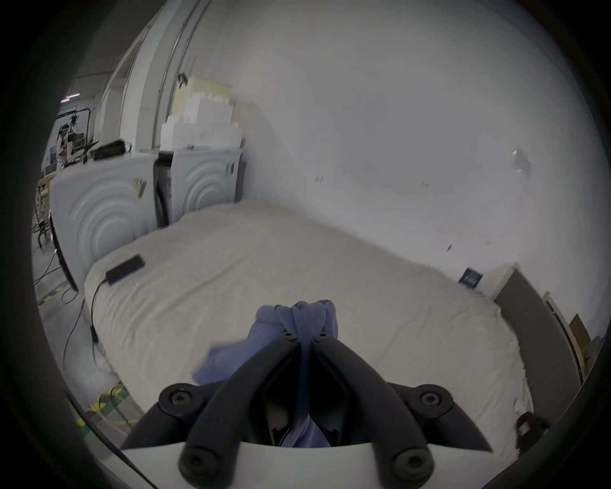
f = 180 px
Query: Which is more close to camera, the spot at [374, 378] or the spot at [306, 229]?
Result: spot at [374, 378]
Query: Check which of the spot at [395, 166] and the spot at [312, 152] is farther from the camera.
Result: spot at [312, 152]
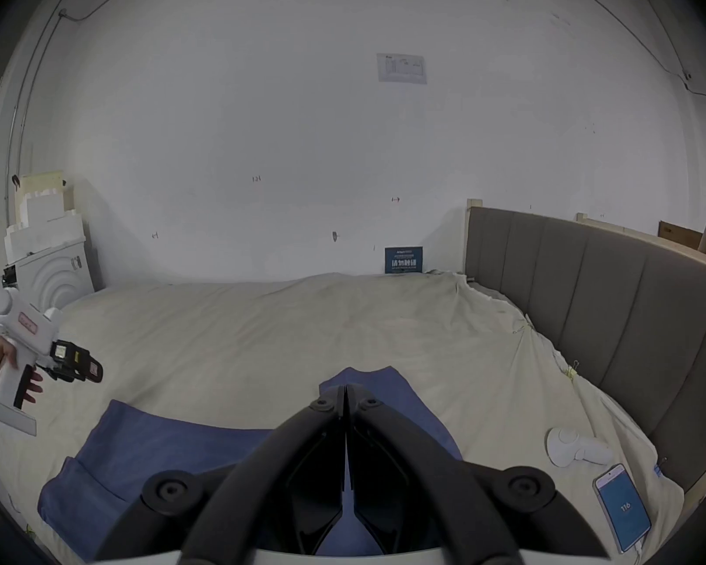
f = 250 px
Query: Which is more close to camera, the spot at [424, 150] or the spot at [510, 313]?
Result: spot at [510, 313]
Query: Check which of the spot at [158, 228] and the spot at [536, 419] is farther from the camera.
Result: spot at [158, 228]
